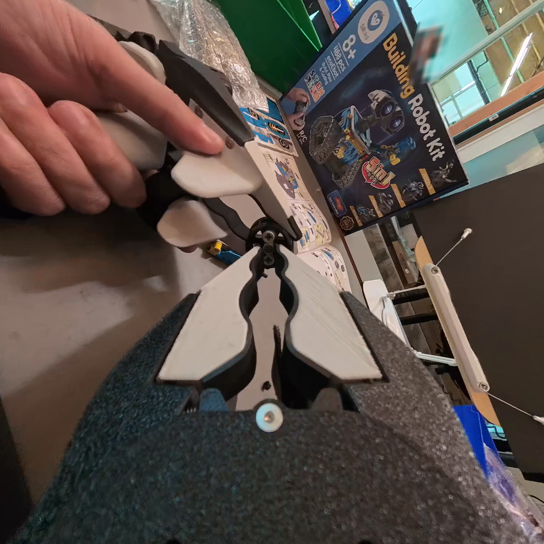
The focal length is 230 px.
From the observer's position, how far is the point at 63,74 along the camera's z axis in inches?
3.98

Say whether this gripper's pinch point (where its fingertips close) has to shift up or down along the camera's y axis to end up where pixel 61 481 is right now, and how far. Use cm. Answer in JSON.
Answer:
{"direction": "down", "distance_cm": 5.7}

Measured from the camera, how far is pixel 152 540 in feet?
0.120

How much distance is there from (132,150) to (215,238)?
0.223 ft

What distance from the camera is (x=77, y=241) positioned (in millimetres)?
149

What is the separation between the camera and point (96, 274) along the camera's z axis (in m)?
0.152

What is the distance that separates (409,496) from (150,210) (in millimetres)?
177

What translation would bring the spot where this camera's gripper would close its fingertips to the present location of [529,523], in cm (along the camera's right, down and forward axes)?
(40.3, 40.8, 20.4)

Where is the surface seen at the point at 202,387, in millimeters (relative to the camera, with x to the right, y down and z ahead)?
(-19, 32, 62)

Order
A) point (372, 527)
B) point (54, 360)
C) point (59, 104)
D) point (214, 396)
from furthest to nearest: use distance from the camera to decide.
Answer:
point (54, 360), point (59, 104), point (214, 396), point (372, 527)

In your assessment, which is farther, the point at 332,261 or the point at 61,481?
the point at 332,261

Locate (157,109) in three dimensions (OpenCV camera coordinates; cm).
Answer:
(-5.7, -8.0, 11.3)

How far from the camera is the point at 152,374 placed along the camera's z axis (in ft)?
0.212

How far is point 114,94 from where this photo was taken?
11.1 cm

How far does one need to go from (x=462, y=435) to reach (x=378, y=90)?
1.610 ft

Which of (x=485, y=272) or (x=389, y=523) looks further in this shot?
(x=485, y=272)

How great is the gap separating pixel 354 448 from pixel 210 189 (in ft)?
0.384

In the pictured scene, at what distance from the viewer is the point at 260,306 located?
0.830 feet

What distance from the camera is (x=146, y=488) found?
4.2cm

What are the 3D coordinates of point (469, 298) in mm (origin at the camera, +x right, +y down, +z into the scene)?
(330, 44, 380)

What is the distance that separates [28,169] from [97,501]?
12.3cm

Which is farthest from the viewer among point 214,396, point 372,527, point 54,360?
point 54,360

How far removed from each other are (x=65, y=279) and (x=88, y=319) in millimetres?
28

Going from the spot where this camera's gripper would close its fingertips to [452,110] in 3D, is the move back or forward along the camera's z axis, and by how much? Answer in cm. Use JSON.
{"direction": "forward", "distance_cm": 342.7}

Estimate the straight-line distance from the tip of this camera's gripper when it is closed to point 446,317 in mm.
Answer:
382

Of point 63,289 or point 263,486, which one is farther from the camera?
point 63,289

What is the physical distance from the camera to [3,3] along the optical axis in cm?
8.3
